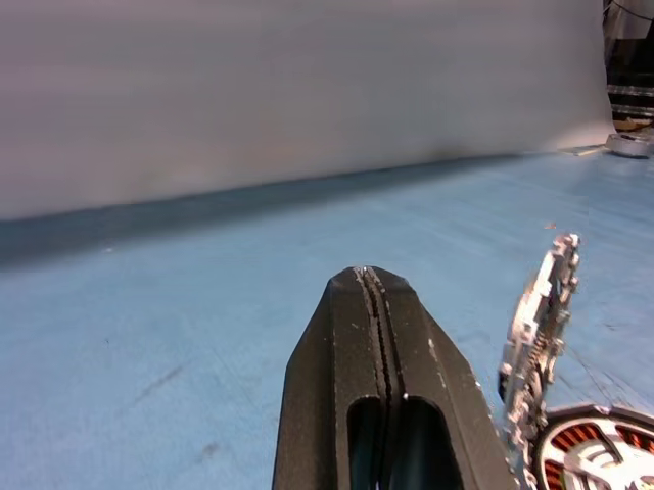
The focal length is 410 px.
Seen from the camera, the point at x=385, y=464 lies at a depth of 69 millimeters.
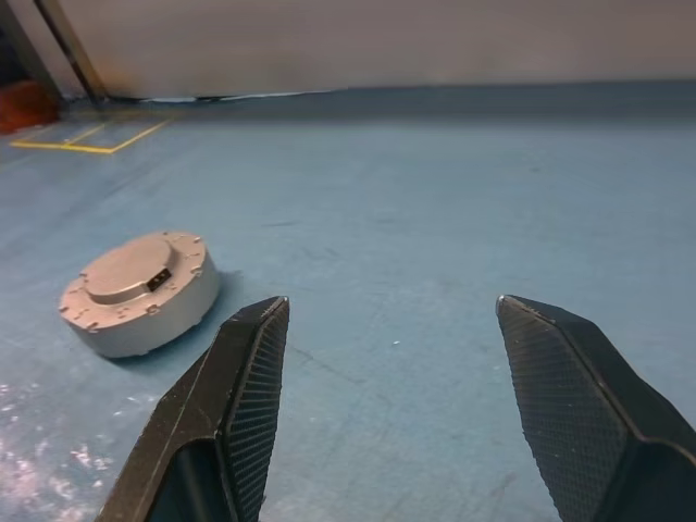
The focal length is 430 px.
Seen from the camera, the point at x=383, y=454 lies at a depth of 191 millimeters.
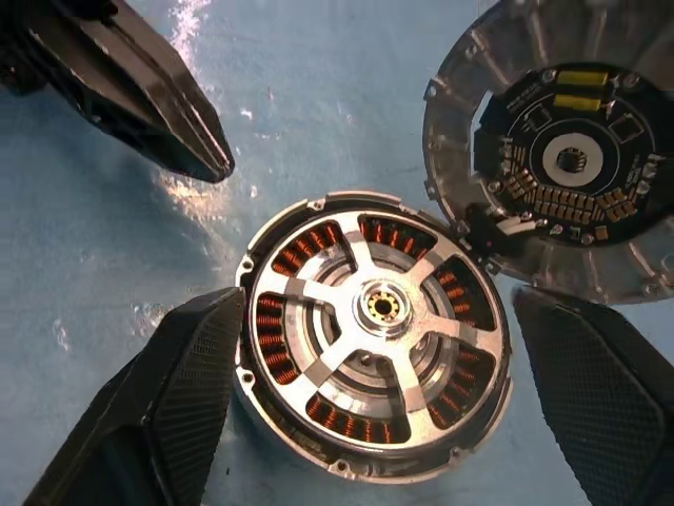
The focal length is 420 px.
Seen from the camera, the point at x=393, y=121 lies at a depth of 237 millimeters.
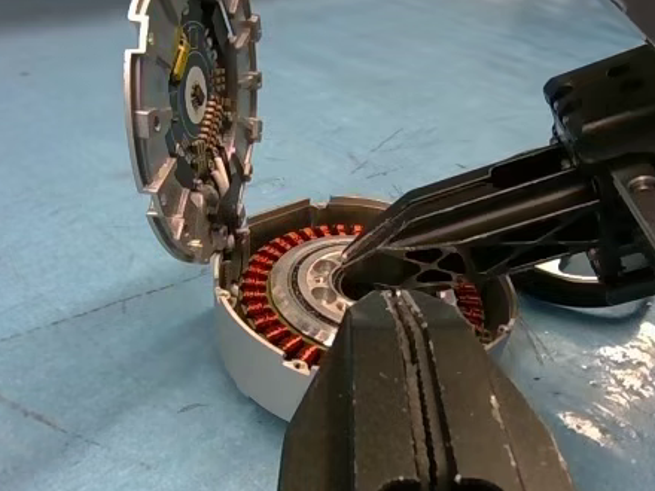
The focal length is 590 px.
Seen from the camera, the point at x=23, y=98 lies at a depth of 362 millimeters.
